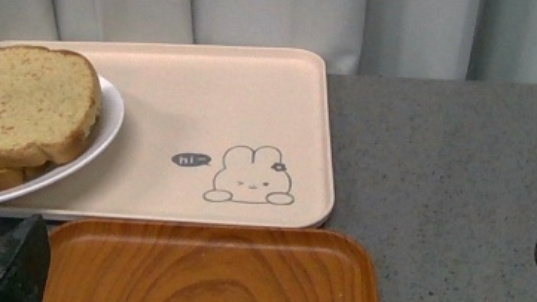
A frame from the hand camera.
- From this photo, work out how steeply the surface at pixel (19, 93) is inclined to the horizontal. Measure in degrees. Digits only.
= 9
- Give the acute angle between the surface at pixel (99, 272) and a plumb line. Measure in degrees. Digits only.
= 90
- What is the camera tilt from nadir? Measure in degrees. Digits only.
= 53
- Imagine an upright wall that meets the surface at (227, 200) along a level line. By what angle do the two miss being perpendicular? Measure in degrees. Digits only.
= 1
